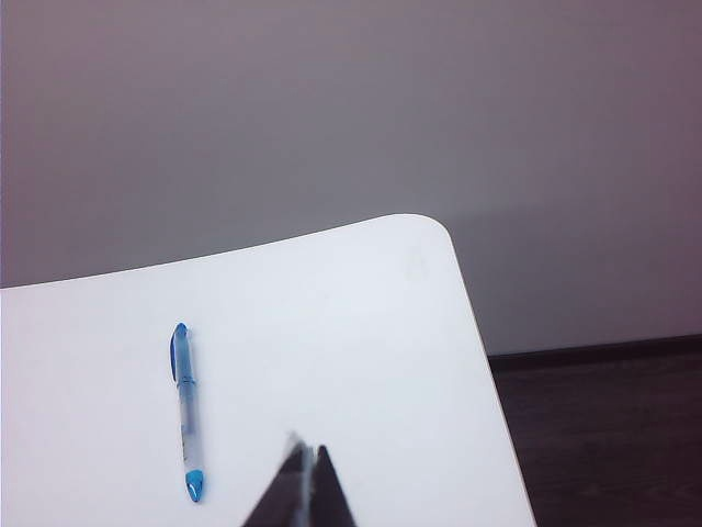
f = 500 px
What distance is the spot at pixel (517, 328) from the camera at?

1.035 meters.

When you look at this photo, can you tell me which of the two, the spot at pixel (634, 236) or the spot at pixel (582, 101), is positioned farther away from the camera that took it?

The spot at pixel (634, 236).

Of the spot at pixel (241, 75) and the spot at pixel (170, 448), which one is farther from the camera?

The spot at pixel (241, 75).

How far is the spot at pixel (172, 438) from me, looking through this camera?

0.330 meters.

